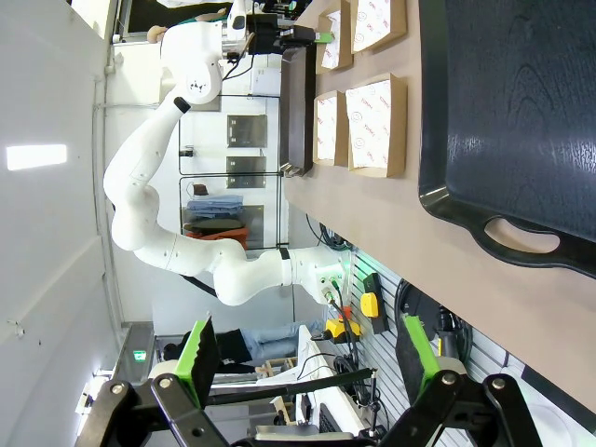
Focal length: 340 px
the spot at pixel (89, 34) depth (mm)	2809
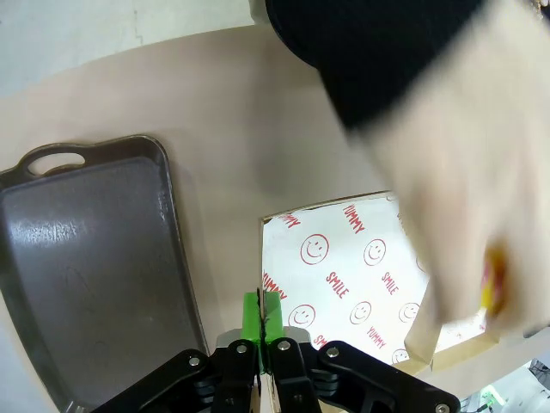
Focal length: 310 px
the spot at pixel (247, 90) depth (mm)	310
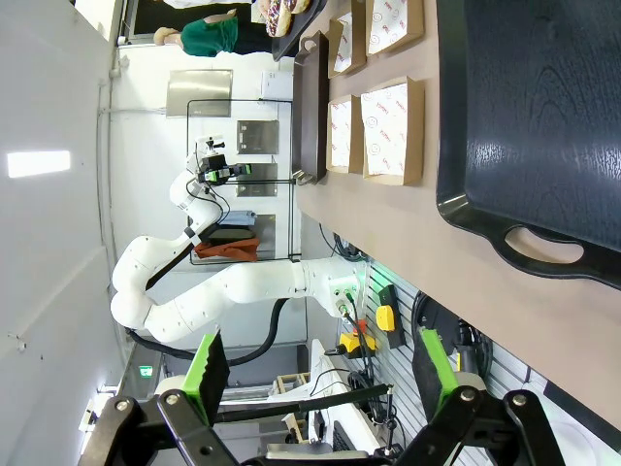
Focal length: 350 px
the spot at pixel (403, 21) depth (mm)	404
